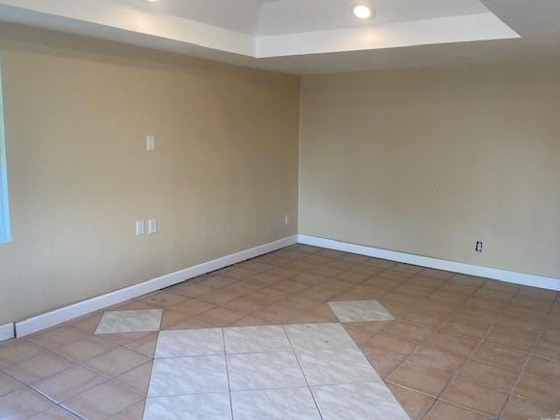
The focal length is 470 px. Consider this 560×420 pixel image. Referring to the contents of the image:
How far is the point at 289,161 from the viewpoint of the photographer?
5.54 m

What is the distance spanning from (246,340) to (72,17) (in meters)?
2.26

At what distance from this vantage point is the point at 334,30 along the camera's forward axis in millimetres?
3542

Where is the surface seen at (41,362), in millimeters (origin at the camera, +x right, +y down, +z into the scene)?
(-1413, 906, 2802)

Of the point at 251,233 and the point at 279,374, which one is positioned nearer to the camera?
the point at 279,374

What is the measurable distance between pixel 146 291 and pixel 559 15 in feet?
11.4

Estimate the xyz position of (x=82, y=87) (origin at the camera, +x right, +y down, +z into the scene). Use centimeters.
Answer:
(-140, -87, 332)

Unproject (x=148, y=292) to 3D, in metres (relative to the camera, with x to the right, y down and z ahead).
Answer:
(-1.11, 0.70, 3.99)

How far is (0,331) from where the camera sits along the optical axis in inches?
119

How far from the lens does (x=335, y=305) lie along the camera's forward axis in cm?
377

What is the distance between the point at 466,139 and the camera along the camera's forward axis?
4473mm

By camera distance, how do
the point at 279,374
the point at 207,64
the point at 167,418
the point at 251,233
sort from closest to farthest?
the point at 167,418
the point at 279,374
the point at 207,64
the point at 251,233

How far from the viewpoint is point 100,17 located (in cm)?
284

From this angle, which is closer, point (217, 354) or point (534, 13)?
point (534, 13)

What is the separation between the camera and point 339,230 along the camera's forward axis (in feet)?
18.0

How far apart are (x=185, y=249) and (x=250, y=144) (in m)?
1.33

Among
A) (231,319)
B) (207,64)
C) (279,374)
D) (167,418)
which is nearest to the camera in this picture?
(167,418)

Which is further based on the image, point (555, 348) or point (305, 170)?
point (305, 170)

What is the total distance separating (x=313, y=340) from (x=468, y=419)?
112 centimetres

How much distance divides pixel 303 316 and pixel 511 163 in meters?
2.42

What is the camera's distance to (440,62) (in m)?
4.17

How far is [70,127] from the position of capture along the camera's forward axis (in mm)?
3282

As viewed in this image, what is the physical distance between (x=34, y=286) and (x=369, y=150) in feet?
11.4
